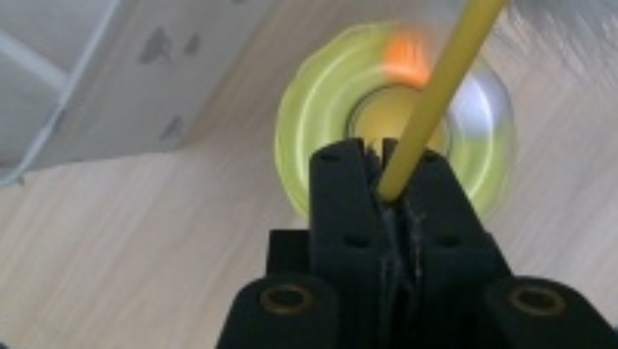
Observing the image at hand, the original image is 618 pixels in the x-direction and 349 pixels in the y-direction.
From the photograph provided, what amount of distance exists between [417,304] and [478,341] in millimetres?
14

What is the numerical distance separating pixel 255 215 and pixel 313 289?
0.36 m

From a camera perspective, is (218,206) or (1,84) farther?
(218,206)

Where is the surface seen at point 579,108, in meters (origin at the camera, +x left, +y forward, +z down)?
(-0.164, 0.400, -0.040)

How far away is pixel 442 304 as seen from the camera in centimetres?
8.5

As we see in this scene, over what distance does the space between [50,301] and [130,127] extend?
20.2 centimetres

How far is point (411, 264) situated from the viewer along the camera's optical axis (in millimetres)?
91

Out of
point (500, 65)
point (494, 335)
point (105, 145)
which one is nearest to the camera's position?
point (494, 335)

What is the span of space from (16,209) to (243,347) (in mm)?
446

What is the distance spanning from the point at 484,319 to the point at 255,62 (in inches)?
14.61

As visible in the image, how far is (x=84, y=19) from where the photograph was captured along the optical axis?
0.44m

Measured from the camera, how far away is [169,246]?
451mm

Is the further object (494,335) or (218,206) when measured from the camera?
(218,206)

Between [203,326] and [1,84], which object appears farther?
[203,326]

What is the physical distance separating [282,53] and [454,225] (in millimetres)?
346

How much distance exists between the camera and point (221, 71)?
0.41 metres

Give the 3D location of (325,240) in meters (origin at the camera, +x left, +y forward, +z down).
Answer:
(-0.002, 0.089, 0.009)

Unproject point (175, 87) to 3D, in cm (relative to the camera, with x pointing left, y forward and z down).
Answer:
(7.1, 35.4, -4.6)

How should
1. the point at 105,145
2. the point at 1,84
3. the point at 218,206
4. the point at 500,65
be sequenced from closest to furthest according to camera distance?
the point at 105,145 < the point at 1,84 < the point at 500,65 < the point at 218,206

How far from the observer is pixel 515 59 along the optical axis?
15.88 inches

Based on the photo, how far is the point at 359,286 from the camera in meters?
0.09

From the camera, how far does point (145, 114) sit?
1.119 ft

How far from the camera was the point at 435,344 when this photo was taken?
8.6 cm
